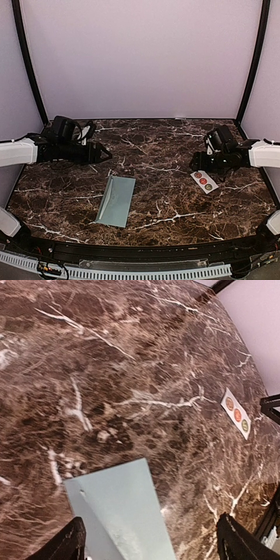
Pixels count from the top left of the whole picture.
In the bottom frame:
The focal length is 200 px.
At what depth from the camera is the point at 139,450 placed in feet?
0.858

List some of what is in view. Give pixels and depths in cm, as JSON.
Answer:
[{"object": "envelope", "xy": [118, 509], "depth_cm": 22.0}, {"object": "strip", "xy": [237, 413], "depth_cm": 42.2}]

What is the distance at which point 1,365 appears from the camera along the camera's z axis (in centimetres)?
19.0

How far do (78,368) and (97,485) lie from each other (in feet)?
0.478

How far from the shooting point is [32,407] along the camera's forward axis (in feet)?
0.662

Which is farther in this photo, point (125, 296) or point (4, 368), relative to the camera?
point (125, 296)

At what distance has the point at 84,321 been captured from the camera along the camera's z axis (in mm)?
269

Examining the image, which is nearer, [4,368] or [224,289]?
[4,368]

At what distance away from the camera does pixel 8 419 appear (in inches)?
7.23

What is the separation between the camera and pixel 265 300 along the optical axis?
0.546 metres

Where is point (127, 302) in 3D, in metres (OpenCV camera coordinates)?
(-0.025, -0.219, 0.330)

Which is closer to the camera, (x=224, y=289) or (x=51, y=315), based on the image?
(x=51, y=315)

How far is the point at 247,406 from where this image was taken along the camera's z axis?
1.531 ft

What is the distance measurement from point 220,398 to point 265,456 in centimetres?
23.0

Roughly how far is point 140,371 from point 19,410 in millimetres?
183

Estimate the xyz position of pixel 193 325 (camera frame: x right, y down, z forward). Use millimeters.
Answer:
(128, -226, 431)

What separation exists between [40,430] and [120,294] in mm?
287

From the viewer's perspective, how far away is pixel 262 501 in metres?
0.405
